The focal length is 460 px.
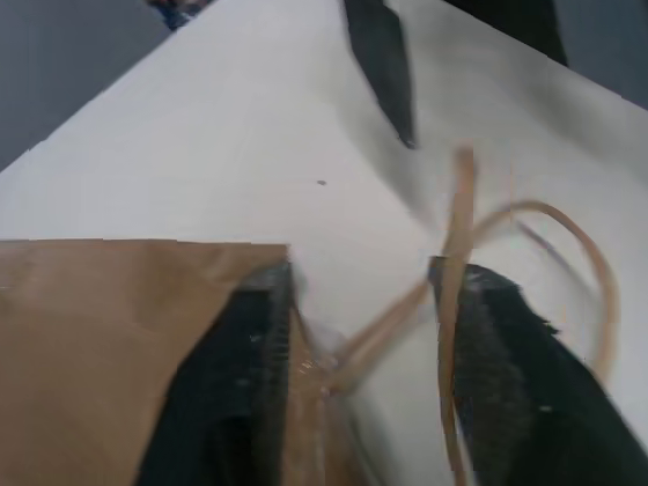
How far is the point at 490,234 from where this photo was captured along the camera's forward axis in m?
0.157

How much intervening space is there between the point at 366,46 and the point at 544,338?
0.111 metres

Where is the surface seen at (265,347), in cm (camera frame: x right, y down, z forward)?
(-0.9, 1.6, 7.1)

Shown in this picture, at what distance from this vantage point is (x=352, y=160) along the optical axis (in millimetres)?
212

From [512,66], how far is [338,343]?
14.5cm

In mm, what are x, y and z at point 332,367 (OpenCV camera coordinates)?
(3, 40, 148)

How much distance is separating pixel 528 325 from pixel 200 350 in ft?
0.168

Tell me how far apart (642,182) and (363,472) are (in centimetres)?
12.4

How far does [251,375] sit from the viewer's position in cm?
6.6

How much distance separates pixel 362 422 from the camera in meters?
0.133

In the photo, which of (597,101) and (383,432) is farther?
(597,101)

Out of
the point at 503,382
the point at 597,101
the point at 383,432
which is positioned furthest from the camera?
the point at 597,101

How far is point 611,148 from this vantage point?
15.6cm

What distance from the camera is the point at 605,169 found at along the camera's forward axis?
0.501ft

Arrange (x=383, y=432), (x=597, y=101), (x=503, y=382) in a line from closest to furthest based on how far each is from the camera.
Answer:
(x=503, y=382) → (x=383, y=432) → (x=597, y=101)

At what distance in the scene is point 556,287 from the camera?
0.136 metres

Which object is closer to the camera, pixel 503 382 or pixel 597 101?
pixel 503 382

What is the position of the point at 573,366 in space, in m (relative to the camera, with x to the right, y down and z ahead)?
(0.036, 0.018, 0.067)

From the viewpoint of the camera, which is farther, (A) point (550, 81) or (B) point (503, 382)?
(A) point (550, 81)

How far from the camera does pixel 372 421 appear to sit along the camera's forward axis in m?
0.132

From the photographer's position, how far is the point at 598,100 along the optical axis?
0.561 feet

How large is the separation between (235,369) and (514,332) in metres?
0.042

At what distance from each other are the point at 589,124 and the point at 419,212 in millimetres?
70
